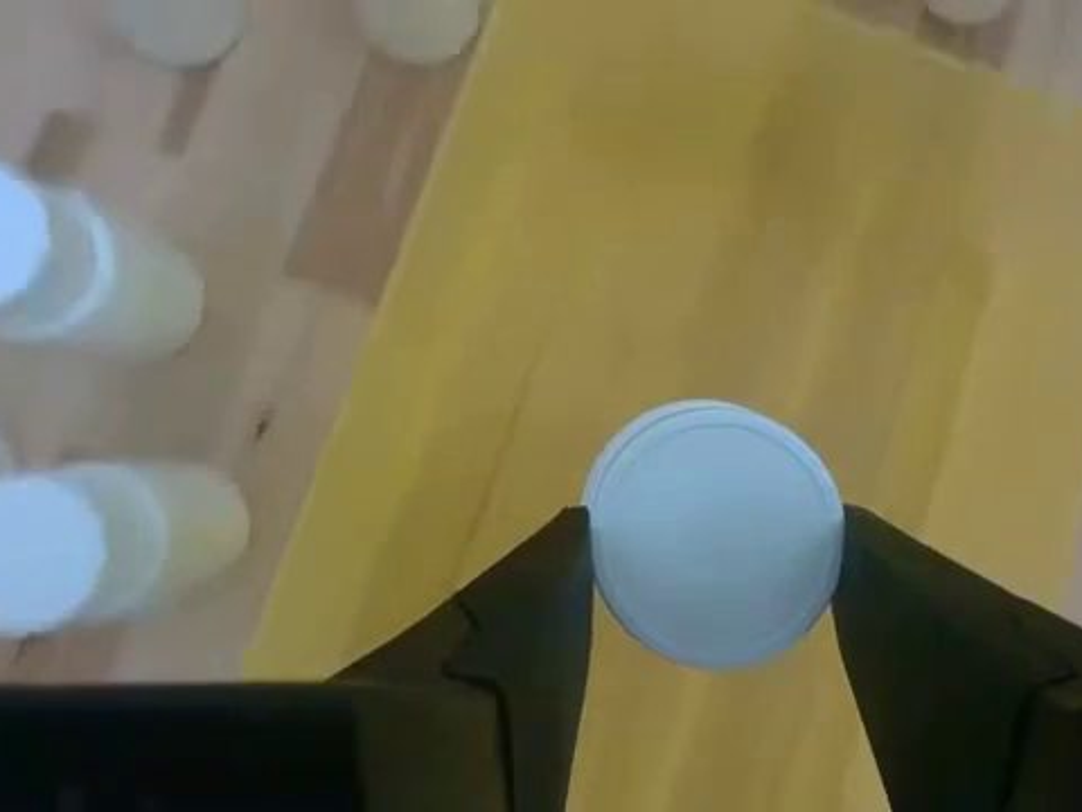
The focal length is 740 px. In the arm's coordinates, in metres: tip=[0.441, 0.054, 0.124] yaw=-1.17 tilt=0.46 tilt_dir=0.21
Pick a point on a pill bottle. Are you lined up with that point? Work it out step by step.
Pill bottle: pixel (713, 535)
Spot straight below the gripper: (715, 537)
Offset right in the image ~ -0.002 m
Offset up in the image ~ 0.001 m
Image right, in the arm's axes = (cos(yaw), sin(yaw)) = (cos(-1.17), sin(-1.17)) = (0.390, -0.921)
Image up, in the arm's axes = (-sin(yaw), cos(yaw)) = (0.921, 0.390)
Move = offset right * image right + offset up * image up = -0.002 * (0.390, -0.921) + 0.001 * (0.921, 0.390) = (0.000, 0.002) m
Goal = tip + move = (0.441, 0.054) + (0.000, 0.002) = (0.441, 0.056) m
Length of the move = sqrt(0.000**2 + 0.002**2) = 0.002 m
Lined up (within 0.02 m)? 0.002 < 0.02, so yes
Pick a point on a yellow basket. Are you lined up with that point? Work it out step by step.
Yellow basket: pixel (821, 271)
Spot straight below the gripper: (715, 537)
Offset right in the image ~ 0.063 m
Offset up in the image ~ 0.080 m
Image right, in the arm's axes = (cos(yaw), sin(yaw)) = (cos(-1.17), sin(-1.17)) = (0.390, -0.921)
Image up, in the arm's axes = (-sin(yaw), cos(yaw)) = (0.921, 0.390)
Move = offset right * image right + offset up * image up = 0.063 * (0.390, -0.921) + 0.080 * (0.921, 0.390) = (0.098, -0.027) m
Goal = tip + move = (0.441, 0.054) + (0.098, -0.027) = (0.539, 0.027) m
Length of the move = sqrt(0.098**2 + (-0.027)**2) = 0.102 m
Lined up (within 0.02 m)? 0.102 >= 0.02, so no
